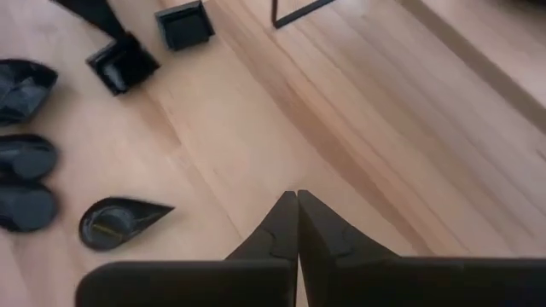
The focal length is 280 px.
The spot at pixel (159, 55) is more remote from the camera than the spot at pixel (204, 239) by 7cm.
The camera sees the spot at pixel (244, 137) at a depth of 30cm.
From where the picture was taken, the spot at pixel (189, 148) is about 30cm away.
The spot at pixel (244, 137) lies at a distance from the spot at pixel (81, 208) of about 18cm.
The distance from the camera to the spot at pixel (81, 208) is 27cm.
